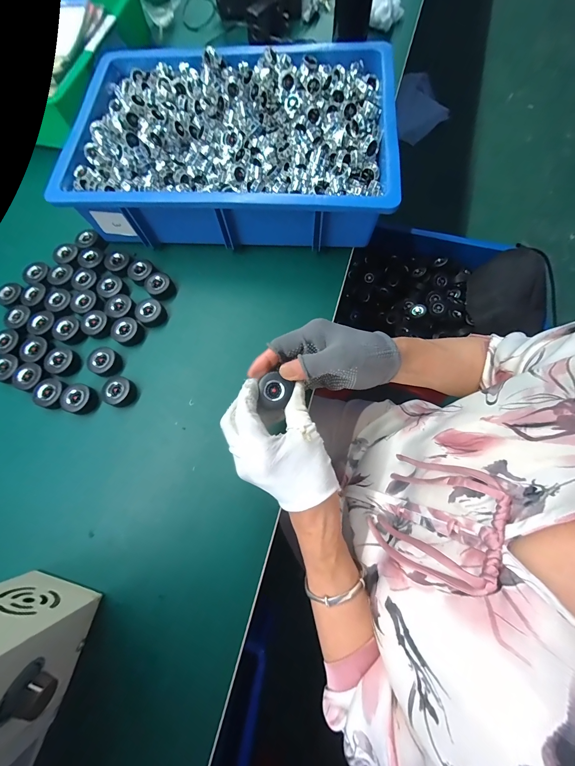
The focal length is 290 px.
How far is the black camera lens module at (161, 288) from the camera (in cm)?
42.4
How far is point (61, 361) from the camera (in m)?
0.38
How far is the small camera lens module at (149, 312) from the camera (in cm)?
41.1
